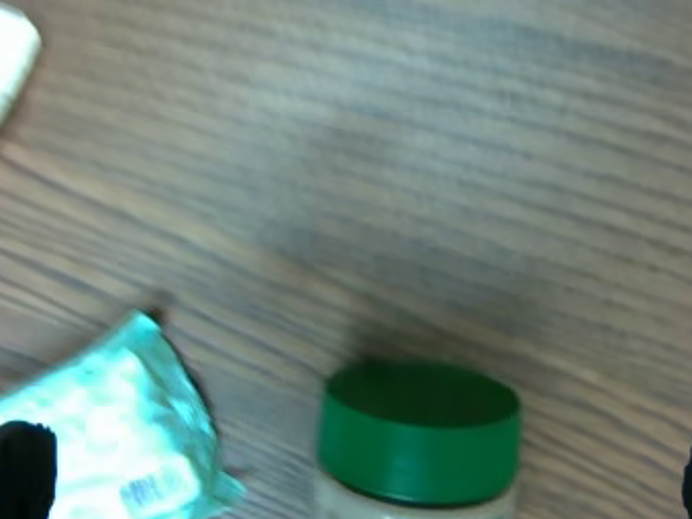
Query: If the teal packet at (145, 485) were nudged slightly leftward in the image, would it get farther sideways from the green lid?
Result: Yes.
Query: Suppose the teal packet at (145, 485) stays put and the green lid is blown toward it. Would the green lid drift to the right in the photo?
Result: No.
